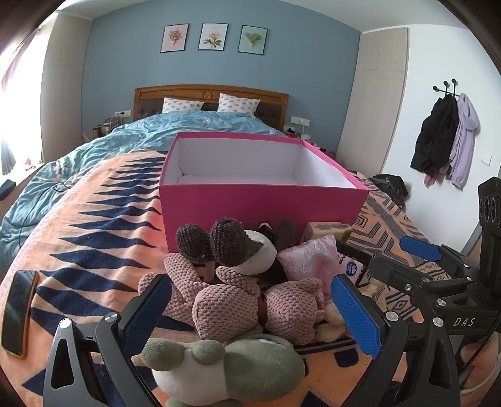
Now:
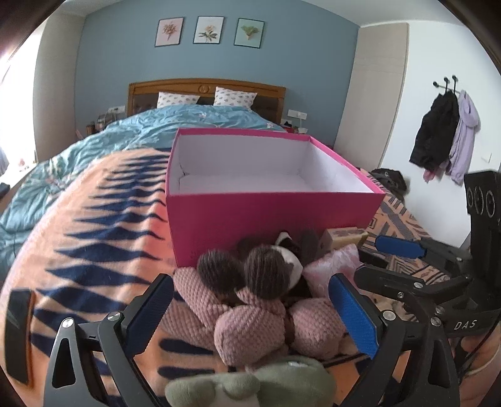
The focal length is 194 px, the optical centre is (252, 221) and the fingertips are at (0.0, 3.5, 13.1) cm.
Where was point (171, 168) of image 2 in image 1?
[168, 166]
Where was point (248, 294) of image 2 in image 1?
[225, 273]
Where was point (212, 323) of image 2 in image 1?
[192, 298]
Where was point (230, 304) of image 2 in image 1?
[209, 282]
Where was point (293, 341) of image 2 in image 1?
[266, 321]
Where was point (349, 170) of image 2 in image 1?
[337, 170]
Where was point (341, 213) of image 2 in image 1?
[326, 208]
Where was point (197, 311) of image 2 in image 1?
[180, 287]
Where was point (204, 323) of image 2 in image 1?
[186, 299]
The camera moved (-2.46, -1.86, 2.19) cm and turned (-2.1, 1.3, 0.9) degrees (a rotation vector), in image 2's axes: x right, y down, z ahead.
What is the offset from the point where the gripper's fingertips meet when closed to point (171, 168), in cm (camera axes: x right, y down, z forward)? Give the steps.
Same point in image 1: (168, 166)
Lens distortion: too large to triangulate
Depth by eye ≈ 21.1 cm
Right of the camera ≈ -9.7 cm
Down from the camera ≈ -6.3 cm
From the fingertips = (right, down, depth) - fingertips = (-9.7, -6.3, 21.1) - (0.0, 3.5, 13.1) = (-9.7, -9.8, 8.0) cm
Between the fingers? no
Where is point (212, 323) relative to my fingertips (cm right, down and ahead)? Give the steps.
Same point in image 1: (192, 298)
Lens distortion: too large to triangulate
Depth by eye ≈ 14.4 cm
Right of the camera ≈ -3.3 cm
Down from the camera ≈ 8.6 cm
From the fingertips = (right, down, depth) - fingertips = (-3.3, 8.6, 14.4) - (0.0, 3.5, 13.1) = (-3.3, 5.1, 1.3) cm
Between the fingers? no
